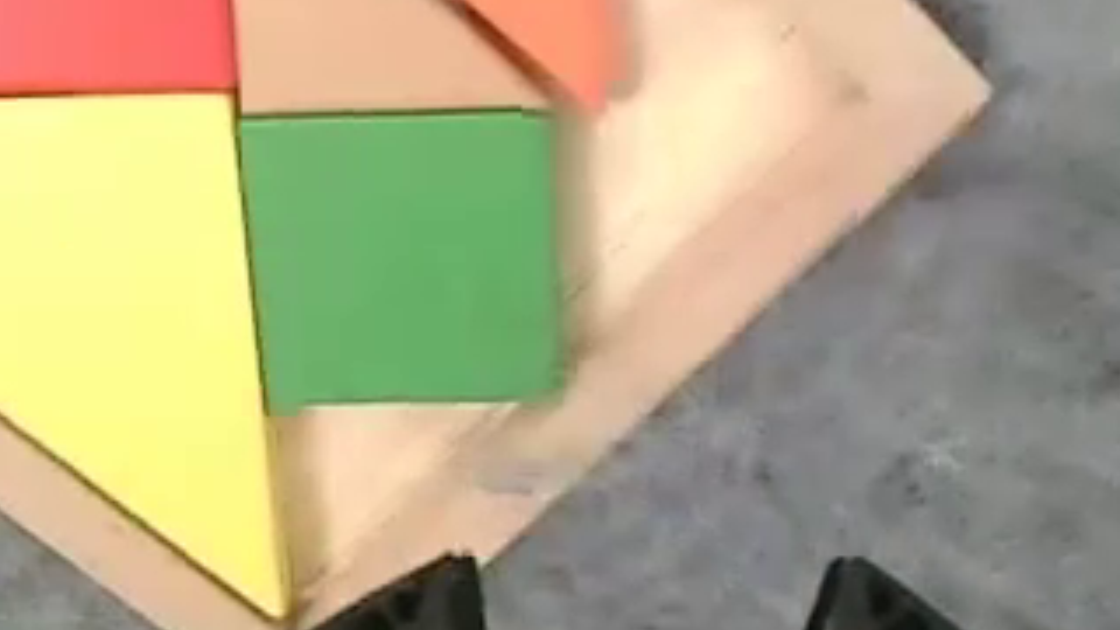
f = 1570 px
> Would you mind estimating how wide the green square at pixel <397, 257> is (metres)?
My estimate is 0.035 metres.
